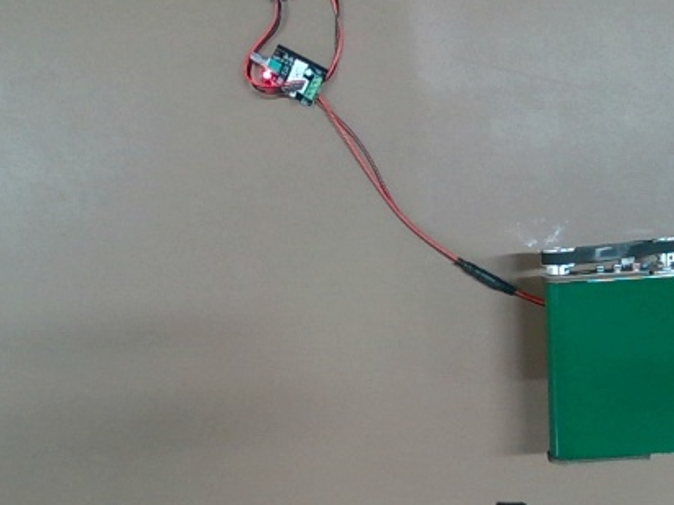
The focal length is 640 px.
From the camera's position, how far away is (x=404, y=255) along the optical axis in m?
0.57

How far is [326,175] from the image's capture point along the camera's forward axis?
22.34 inches

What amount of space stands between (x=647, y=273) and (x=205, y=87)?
403 mm

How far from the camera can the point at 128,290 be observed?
583mm

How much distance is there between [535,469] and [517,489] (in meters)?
0.03

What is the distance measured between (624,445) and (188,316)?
39.2 cm

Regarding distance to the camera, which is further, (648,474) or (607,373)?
(648,474)

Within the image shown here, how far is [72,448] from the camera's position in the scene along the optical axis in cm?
59.9

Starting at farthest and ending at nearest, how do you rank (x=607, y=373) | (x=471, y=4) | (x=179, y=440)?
(x=179, y=440) > (x=471, y=4) > (x=607, y=373)

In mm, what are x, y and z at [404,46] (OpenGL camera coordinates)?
(59, 178, -555)

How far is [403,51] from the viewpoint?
1.821 feet

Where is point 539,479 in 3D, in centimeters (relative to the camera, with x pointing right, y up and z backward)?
(19.1, -21.6, -58.5)

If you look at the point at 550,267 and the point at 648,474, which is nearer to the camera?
the point at 550,267

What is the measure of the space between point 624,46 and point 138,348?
0.51 m

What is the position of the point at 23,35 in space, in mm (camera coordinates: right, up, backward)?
(-274, 190, -565)

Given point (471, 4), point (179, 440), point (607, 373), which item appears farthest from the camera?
point (179, 440)

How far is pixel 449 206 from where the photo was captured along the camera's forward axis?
1.856 ft

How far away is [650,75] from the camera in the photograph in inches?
21.59

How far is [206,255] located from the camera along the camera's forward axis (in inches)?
22.74

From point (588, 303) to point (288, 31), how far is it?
0.34 m

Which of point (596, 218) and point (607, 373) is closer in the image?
point (607, 373)

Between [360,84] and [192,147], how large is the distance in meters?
0.16

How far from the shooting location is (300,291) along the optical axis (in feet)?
1.90
